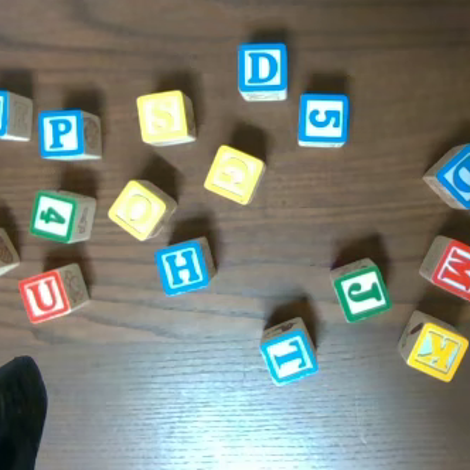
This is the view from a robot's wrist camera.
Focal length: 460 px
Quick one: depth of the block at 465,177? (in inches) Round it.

11

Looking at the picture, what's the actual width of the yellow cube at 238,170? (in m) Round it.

0.03

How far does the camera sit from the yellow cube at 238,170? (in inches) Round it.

12

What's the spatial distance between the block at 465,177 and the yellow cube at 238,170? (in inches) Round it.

6

